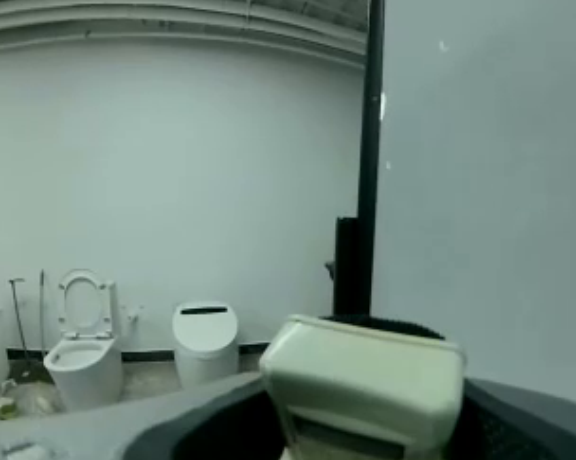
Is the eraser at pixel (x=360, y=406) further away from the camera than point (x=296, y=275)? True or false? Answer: False
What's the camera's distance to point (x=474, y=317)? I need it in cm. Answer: Its depth is about 18cm.
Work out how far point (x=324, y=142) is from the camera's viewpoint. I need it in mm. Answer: The depth is 2411mm.
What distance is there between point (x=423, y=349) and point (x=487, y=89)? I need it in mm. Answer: That's roughly 208mm.
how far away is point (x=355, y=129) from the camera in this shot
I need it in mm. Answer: Somewhere near 2476mm.
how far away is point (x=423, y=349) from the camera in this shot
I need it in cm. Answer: Roughly 6cm.
